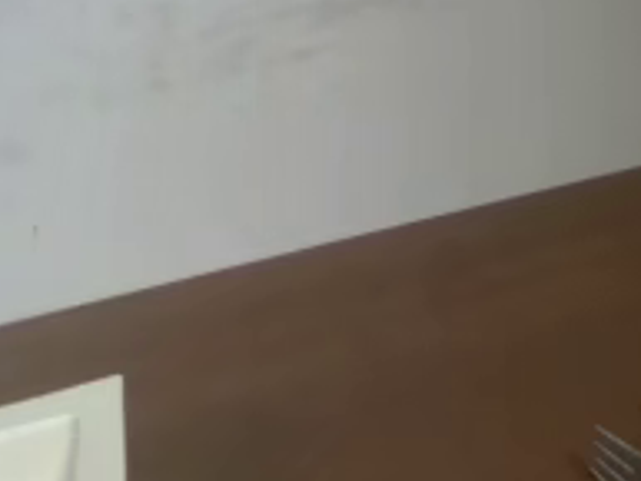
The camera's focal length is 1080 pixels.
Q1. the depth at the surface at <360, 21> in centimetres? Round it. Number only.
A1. 60

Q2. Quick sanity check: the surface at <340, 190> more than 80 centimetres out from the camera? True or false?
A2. False

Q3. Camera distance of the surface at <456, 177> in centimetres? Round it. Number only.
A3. 65

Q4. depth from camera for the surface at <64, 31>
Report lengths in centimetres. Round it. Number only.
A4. 58

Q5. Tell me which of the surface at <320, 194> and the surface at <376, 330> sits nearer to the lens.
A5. surface at <376, 330>

